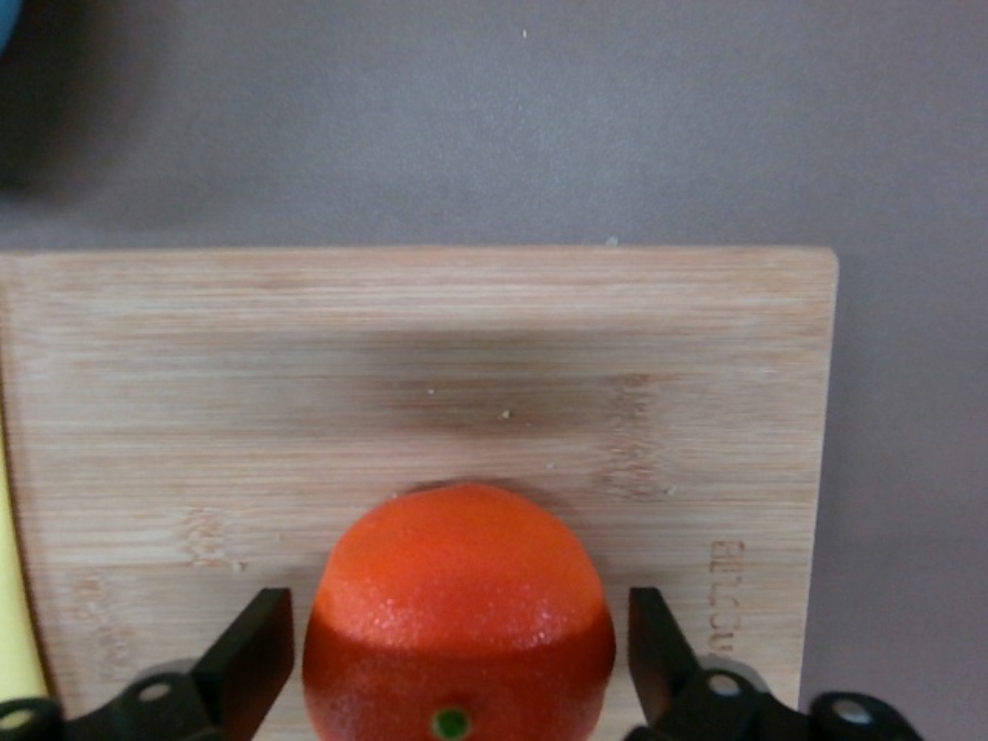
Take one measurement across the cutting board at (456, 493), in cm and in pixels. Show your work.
Actual size ≈ 22.9 cm
Edges: (14, 493), (817, 493)
Size in pixels = 817 - 14 = 803 px
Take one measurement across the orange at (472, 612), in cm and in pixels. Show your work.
Actual size ≈ 6.8 cm
Edges: (312, 612), (609, 612)
Size in pixels = 609 - 312 = 297 px
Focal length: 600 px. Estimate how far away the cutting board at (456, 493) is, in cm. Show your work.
Depth = focal length × actual size / size in pixels = 600 × 22.9 / 803 = 17.1 cm
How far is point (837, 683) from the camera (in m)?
0.20
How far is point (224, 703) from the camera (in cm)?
11.5
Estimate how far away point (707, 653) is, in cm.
17.8
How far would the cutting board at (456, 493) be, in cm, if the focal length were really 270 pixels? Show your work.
Depth = focal length × actual size / size in pixels = 270 × 22.9 / 803 = 7.7 cm
